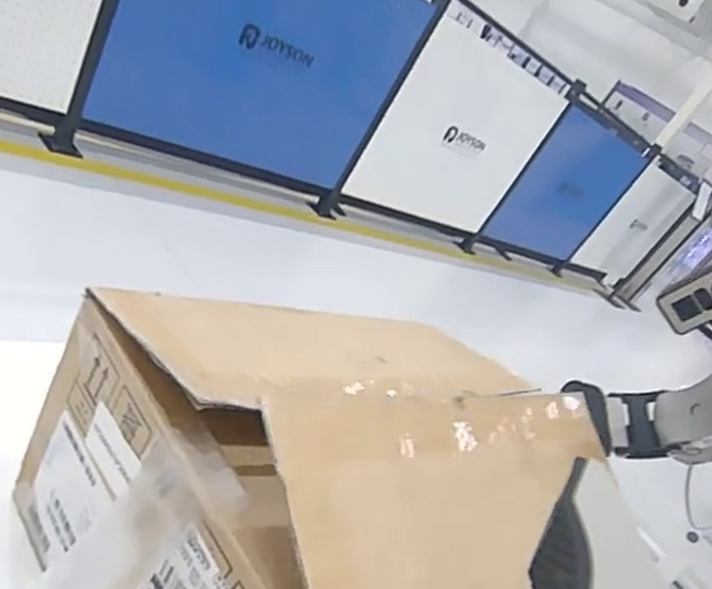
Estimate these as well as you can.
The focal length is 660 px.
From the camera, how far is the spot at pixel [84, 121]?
About 2570 millimetres

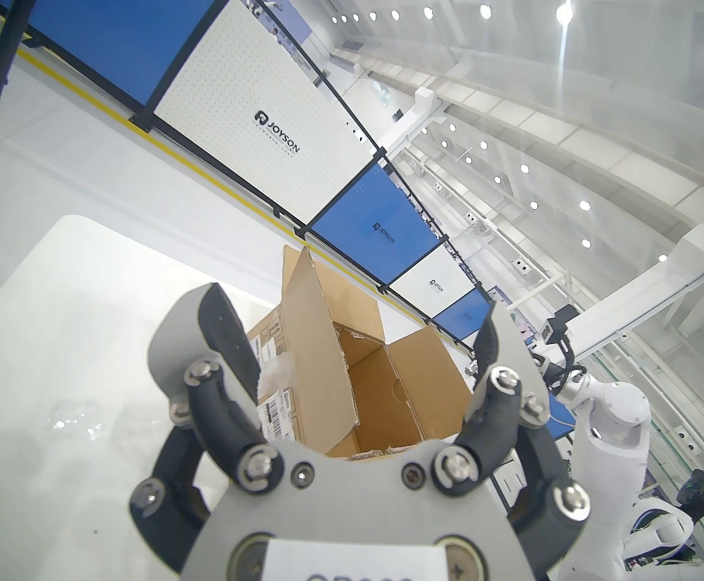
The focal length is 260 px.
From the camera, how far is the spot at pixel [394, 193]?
About 2763 millimetres

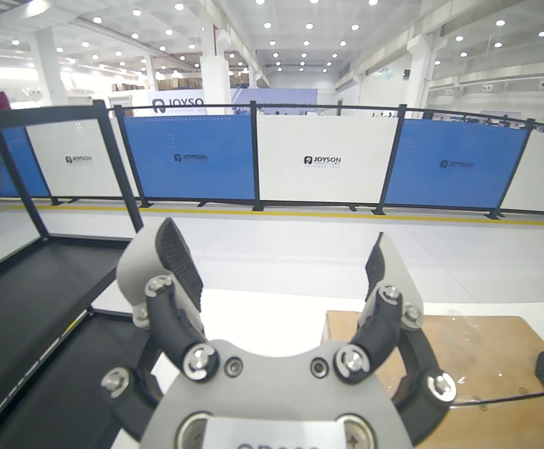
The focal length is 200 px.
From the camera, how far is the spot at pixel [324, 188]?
About 2442 millimetres

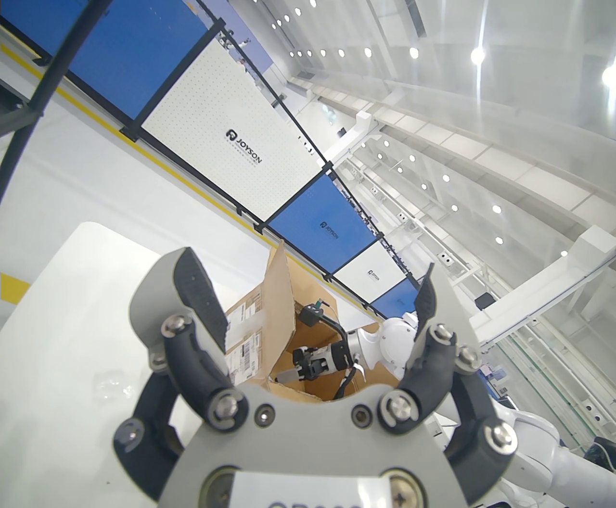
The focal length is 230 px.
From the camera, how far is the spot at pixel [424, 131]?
About 6915 millimetres

